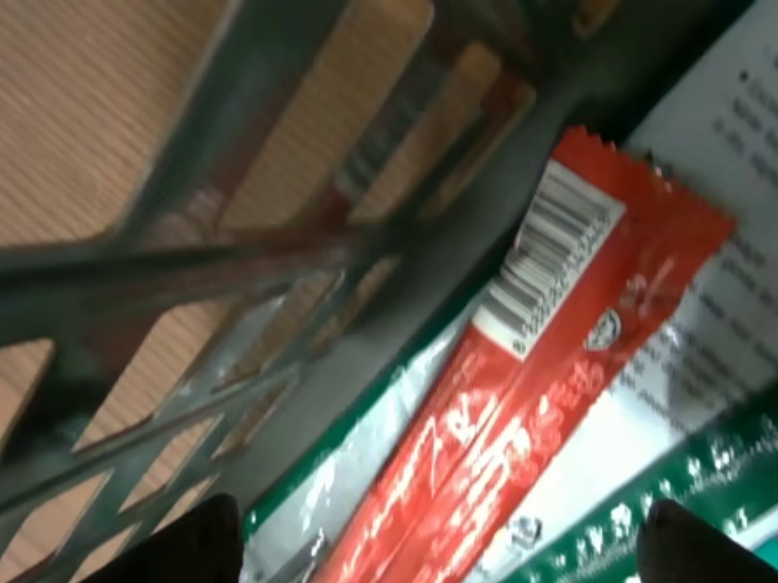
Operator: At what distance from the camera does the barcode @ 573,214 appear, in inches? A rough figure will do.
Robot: Approx. 4 in.
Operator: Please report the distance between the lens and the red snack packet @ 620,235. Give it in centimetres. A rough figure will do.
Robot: Approx. 10 cm.
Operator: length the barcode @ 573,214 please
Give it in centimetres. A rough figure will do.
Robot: Approx. 3 cm.
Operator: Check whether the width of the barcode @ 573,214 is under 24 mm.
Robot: Yes.
